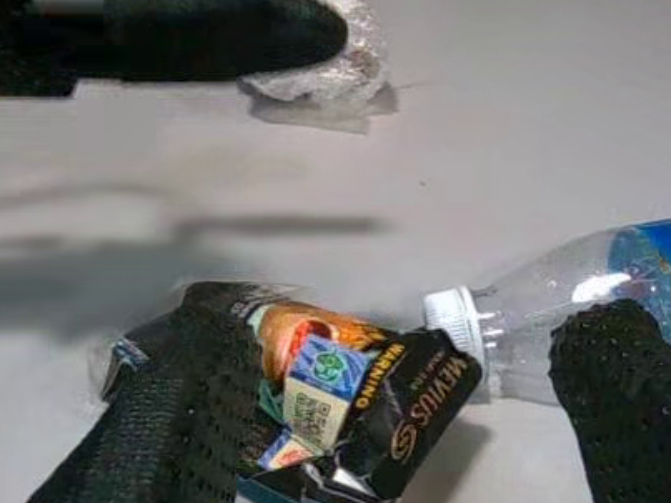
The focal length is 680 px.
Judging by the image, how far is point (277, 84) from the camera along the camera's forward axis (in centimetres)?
38.0

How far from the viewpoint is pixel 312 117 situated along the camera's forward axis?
1.253ft

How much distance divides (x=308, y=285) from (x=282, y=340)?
0.245 feet

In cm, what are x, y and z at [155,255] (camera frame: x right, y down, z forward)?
(-7.3, 0.2, 28.1)

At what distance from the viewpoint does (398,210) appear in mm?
300

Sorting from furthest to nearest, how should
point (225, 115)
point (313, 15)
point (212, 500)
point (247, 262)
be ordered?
point (225, 115) > point (247, 262) > point (313, 15) > point (212, 500)

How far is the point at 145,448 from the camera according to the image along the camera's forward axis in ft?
0.220

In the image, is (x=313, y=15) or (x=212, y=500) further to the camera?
(x=313, y=15)

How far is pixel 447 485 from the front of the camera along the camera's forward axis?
180mm

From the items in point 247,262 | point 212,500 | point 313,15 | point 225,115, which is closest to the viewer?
point 212,500

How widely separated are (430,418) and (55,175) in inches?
9.62

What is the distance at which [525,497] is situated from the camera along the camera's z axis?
0.576 ft

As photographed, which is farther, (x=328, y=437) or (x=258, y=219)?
(x=258, y=219)

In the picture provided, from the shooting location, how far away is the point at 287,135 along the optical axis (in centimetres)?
36.5

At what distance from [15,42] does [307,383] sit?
0.107m

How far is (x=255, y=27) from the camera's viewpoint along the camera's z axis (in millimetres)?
154

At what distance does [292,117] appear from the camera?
0.383 m

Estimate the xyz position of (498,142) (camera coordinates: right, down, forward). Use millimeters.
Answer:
(85, -56, 347)

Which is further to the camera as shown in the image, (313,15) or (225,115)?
(225,115)

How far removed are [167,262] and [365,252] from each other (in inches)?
3.17

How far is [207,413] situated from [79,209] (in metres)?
0.259

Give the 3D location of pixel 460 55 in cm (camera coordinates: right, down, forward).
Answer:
(8.3, -12.9, 44.6)

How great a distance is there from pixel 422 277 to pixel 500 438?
0.082m
